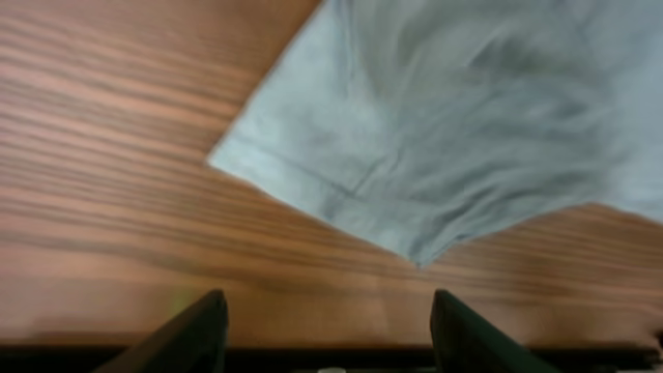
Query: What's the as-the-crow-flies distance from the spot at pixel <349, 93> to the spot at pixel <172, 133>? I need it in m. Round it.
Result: 0.08 meters
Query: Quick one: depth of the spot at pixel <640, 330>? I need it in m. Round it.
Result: 0.41 meters
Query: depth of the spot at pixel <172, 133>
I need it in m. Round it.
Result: 0.15 meters
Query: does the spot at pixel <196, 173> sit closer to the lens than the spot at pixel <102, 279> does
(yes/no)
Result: yes
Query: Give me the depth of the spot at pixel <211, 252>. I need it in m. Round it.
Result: 0.21 meters
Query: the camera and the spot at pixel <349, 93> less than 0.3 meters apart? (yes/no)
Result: yes
